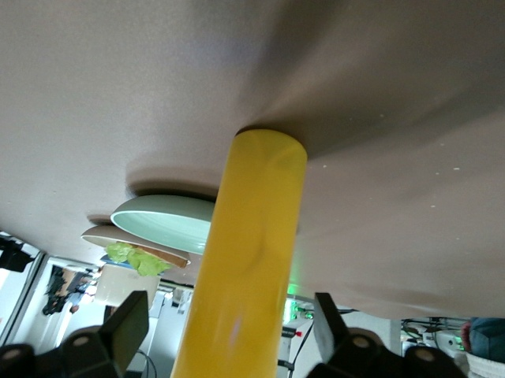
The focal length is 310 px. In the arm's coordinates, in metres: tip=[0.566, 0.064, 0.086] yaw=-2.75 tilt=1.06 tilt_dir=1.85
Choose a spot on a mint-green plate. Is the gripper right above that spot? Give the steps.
Mint-green plate: at (170, 228)
Spot straight below the gripper: (261, 160)
Offset right in the image ≈ -0.119 m
Offset up in the image ≈ -0.225 m
Image right, in the arm's axes = (cos(yaw), sin(yaw)) = (cos(-2.75), sin(-2.75)) = (-0.924, -0.382)
Image up, in the arm's axes = (-sin(yaw), cos(yaw)) = (0.382, -0.924)
Move = offset right * image right + offset up * image up = -0.119 * (-0.924, -0.382) + (-0.225) * (0.382, -0.924) = (0.024, 0.253) m
Target = tip + move = (0.566, 0.064) + (0.024, 0.253) = (0.590, 0.317) m
Distance to move = sqrt(0.024^2 + 0.253^2) = 0.254 m
Lined up (within 0.02 m)? 0.254 >= 0.02, so no
